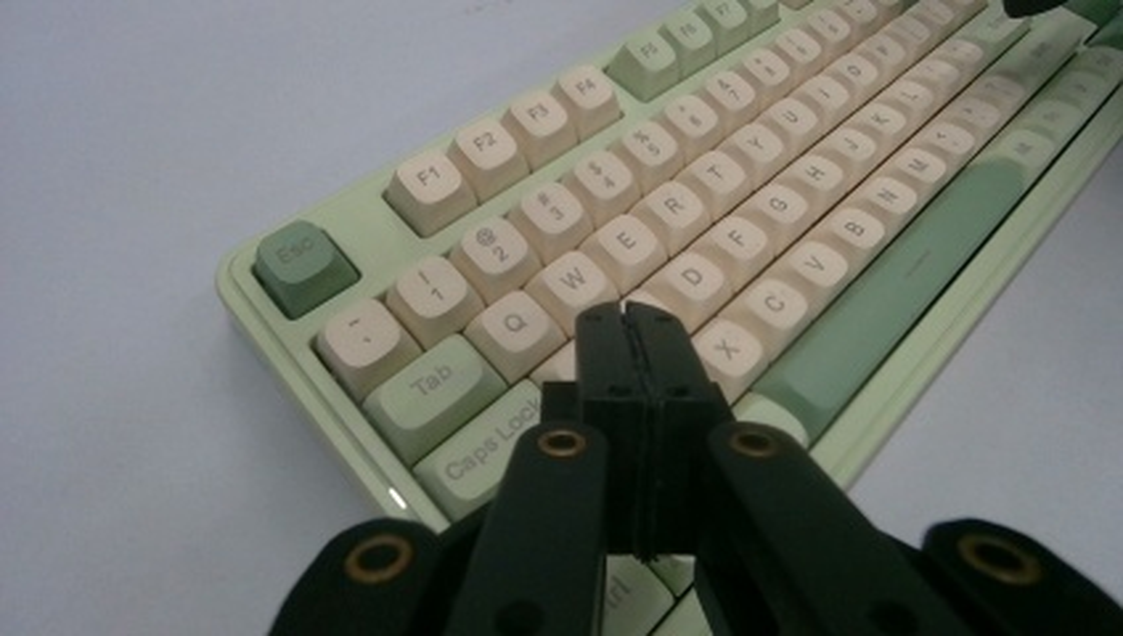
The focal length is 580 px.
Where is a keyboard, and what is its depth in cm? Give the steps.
Pixel: (798, 170)
Edge pixels: (225, 302), (1062, 210)
Size in the image = √((1062 − 225)² + (302 − 210)²) = 842 px
Actual size ≈ 24.3 cm
Distance from the camera = focal length × actual size / size in the image = 580 × 24.3 / 842 = 16.7 cm
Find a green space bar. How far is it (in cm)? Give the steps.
Pixel: (819, 372)
Edge pixels: (872, 266), (920, 312)
Size in the image = √((920 − 872)² + (312 − 266)²) = 66 px
Actual size ≈ 1.6 cm
Distance from the camera = focal length × actual size / size in the image = 580 × 1.6 / 66 = 14.1 cm
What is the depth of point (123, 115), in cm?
21.2
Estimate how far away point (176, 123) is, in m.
0.21
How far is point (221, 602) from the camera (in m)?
0.13
